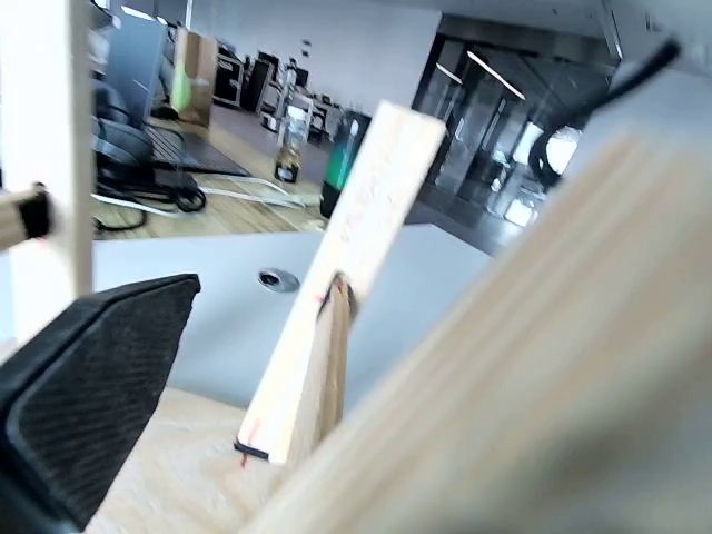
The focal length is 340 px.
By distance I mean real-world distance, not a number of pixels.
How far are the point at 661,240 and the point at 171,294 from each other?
0.343 feet

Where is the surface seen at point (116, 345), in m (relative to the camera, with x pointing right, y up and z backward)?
(-0.045, -0.013, -0.064)

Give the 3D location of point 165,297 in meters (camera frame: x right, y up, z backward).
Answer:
(-0.046, -0.005, -0.082)

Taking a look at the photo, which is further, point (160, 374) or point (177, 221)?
point (177, 221)

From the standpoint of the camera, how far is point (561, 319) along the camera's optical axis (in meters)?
0.06

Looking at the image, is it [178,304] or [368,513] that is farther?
[178,304]

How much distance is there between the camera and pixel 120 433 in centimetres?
6.5

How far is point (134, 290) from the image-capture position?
0.234 ft

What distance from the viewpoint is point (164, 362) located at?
0.08 m

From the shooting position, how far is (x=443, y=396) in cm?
6.4

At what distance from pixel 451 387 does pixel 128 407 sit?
0.06 meters

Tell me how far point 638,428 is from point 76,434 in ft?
0.29

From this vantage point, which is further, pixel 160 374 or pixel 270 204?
pixel 270 204

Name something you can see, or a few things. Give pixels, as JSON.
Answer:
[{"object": "leg", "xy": [349, 260]}]

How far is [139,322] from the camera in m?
0.07

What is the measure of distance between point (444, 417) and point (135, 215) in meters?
0.56

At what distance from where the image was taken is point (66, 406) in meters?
0.05

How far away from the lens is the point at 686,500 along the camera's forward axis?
5.2 centimetres
